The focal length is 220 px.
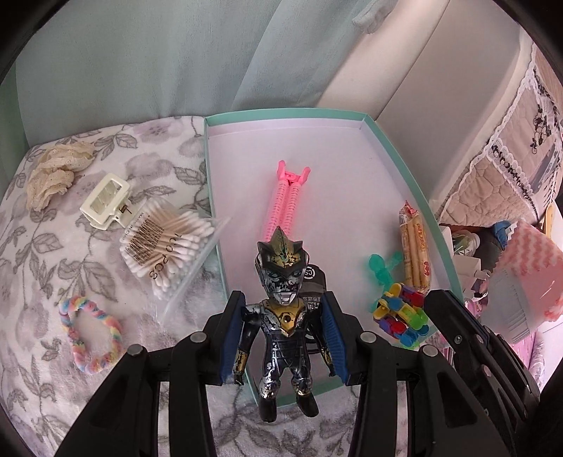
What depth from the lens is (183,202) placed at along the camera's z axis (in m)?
0.200

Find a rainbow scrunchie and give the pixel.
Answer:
(92, 333)

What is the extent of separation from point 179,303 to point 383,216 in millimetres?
222

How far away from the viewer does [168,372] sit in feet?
0.208

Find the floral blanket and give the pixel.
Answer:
(27, 266)

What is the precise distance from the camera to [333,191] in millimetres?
226

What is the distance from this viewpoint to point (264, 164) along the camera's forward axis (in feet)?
0.747

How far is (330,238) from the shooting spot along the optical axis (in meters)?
0.203

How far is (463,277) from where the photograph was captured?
0.218 m

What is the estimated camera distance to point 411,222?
0.189 m

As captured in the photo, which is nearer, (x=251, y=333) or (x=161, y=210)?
(x=251, y=333)

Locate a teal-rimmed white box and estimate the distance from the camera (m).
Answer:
[397,158], 0.236 m

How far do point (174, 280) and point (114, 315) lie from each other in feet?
0.239

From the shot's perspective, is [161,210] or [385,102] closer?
[161,210]

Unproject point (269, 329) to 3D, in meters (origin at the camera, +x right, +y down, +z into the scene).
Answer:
(-0.006, 0.043, 0.100)

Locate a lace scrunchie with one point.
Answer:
(52, 175)

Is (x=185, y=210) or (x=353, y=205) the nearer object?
(x=185, y=210)

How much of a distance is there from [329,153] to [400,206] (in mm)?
110

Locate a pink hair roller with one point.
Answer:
[287, 200]

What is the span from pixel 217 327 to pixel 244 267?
93 mm

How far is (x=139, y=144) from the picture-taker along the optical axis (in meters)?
0.219

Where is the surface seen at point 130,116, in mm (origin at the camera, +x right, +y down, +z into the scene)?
(-220, -184, 220)
